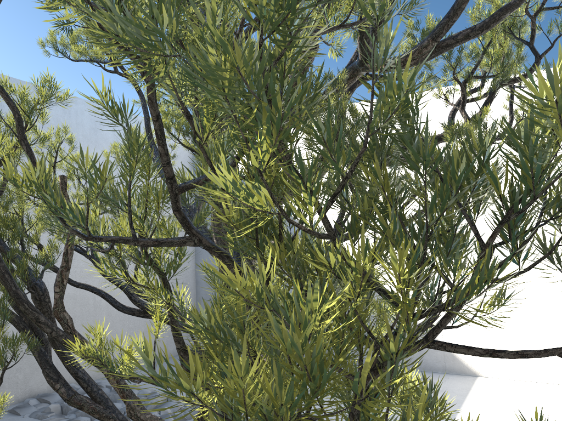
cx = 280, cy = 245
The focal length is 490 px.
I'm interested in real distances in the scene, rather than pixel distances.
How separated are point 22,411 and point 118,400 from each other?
707 mm

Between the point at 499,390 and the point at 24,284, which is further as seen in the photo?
the point at 499,390

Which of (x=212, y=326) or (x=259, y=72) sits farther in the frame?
(x=212, y=326)

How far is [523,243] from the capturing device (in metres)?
0.31

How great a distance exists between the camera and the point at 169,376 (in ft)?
0.89

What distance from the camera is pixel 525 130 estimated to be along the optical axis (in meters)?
0.26

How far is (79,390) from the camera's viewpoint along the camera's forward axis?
14.0ft

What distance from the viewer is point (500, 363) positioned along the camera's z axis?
4436 mm

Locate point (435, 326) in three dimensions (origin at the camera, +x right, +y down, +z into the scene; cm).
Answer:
(10, 5, 33)

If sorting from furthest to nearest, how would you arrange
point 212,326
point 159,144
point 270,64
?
point 159,144 > point 212,326 > point 270,64

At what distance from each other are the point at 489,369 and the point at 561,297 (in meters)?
0.90

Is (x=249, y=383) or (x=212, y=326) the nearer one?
(x=249, y=383)

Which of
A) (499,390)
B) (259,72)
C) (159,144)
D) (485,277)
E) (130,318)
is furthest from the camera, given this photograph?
(130,318)

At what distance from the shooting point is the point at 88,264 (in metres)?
4.73

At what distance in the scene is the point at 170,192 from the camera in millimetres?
446

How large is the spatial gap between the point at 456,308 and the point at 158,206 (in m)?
0.32

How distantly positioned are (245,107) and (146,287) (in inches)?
14.1

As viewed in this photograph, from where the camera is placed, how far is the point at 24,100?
1121 millimetres

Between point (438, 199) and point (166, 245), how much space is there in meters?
0.26

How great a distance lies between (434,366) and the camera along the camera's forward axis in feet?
15.5

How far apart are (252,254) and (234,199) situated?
0.40ft

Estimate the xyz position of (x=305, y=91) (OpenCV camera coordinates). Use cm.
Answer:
(2, -10, 32)

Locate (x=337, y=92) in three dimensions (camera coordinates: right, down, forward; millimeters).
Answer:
(181, -492, 1562)
